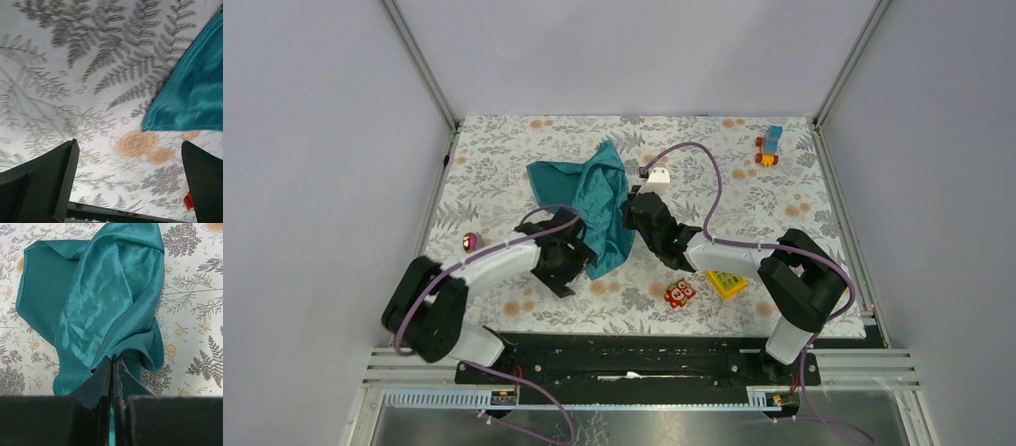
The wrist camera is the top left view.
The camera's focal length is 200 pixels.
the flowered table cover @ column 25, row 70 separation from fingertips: 8 cm
